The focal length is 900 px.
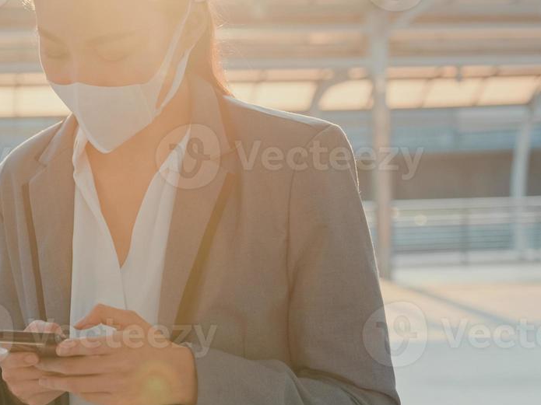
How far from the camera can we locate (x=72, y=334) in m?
1.18

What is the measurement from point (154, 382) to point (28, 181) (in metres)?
0.47

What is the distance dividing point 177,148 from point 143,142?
83mm

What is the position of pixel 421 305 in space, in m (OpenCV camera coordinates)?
(1.74, 1.20, 11.02)

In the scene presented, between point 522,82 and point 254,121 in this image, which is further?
point 522,82

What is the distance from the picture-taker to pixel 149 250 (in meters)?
1.33

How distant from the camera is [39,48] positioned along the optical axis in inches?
51.6

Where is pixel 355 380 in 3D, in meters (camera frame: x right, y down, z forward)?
(0.11, 0.25, 1.29)

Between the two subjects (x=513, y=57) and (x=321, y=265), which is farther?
(x=513, y=57)

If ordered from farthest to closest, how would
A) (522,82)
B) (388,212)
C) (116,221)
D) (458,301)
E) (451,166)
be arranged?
1. (451,166)
2. (522,82)
3. (388,212)
4. (458,301)
5. (116,221)

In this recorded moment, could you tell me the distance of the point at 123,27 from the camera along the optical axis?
1259 millimetres

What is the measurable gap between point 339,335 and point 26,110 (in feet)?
45.2

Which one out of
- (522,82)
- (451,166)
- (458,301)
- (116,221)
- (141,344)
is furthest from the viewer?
(451,166)

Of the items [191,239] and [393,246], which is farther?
[393,246]

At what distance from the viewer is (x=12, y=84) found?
13.7 metres

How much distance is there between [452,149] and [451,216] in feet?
4.71

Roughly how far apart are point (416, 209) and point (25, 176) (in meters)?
15.7

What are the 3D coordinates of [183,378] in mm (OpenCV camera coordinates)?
(-114, 228, 1175)

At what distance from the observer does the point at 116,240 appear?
1.37 m

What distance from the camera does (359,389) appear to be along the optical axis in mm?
1302

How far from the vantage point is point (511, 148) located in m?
18.9

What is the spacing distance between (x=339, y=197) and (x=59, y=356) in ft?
1.50

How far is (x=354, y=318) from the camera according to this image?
4.21 feet
